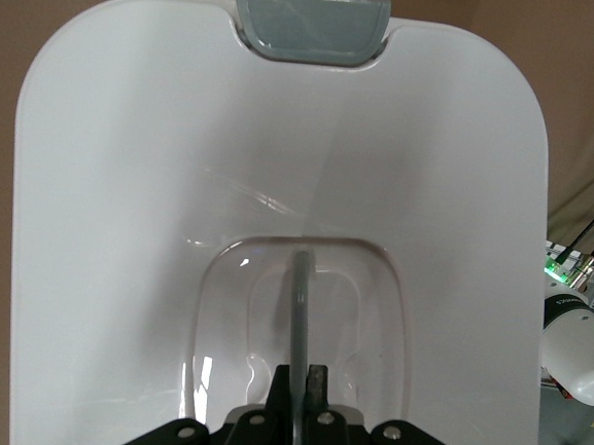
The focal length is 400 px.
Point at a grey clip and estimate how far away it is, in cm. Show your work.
Pixel: (310, 29)
Opposite edges: (240, 20), (384, 34)
Size in the image = sqrt((384 - 240)^2 + (34 - 20)^2) = 145 px
Physical size: about 6.1 cm
Distance from the camera = focal length * physical size / size in the image = 400 * 6.1 / 145 = 16.8 cm
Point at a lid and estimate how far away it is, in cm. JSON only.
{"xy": [126, 193], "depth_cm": 17.8}
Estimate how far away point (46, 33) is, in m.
0.381
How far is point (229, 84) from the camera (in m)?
0.175
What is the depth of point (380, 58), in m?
0.176
